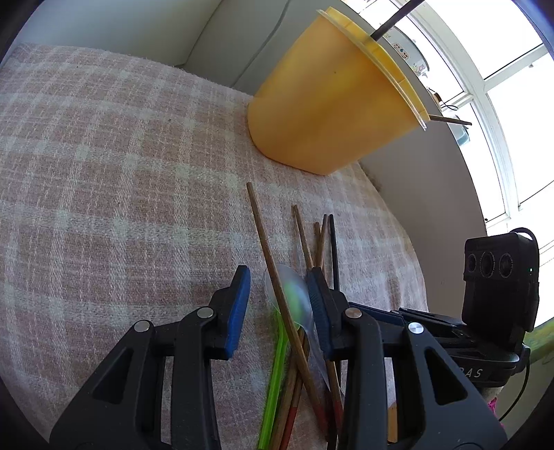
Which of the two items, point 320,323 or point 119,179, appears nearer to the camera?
point 320,323

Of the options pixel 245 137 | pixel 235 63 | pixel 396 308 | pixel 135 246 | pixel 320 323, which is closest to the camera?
pixel 320 323

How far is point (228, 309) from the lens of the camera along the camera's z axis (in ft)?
0.268

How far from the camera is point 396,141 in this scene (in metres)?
0.334

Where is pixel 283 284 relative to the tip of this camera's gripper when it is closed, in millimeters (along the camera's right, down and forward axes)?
(4, 14, 23)

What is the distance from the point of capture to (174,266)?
112 mm

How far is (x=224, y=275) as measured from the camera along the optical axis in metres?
0.130

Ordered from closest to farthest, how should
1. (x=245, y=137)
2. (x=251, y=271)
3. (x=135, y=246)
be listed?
(x=135, y=246) → (x=251, y=271) → (x=245, y=137)

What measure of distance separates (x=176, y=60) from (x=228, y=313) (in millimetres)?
517

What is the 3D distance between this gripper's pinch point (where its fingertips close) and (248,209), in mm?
56

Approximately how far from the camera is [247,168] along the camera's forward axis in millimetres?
178

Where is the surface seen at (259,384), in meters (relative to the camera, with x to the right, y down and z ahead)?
(-0.012, 0.110, 0.110)

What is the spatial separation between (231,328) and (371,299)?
0.199 m

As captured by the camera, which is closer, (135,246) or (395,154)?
(135,246)

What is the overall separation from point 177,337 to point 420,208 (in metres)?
0.484

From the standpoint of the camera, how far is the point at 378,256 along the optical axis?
259 millimetres

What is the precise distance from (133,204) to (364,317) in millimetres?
134

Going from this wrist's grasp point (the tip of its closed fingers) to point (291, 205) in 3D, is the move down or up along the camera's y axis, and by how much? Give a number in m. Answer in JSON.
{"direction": "up", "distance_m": 0.047}

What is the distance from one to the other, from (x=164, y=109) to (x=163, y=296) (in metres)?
0.145

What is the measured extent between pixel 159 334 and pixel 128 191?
87 millimetres

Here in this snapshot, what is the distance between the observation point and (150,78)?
0.143 m

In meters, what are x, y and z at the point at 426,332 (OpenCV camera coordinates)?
(0.056, 0.043, 0.057)

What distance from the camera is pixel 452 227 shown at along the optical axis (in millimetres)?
373

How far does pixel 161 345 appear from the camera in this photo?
6.2 cm

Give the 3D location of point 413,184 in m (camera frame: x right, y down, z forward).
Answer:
(0.277, -0.070, 0.369)

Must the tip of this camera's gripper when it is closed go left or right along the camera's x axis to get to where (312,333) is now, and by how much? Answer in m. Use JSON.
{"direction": "right", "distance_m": 0.027}

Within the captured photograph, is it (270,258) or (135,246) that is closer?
(135,246)
